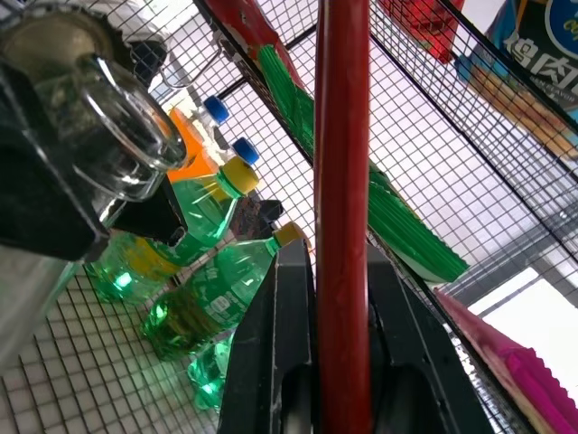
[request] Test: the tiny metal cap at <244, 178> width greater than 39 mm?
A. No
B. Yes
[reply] A
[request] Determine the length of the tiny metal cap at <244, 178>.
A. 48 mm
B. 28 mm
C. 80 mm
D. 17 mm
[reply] B
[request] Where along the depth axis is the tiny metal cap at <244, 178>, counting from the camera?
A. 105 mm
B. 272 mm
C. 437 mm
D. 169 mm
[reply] B
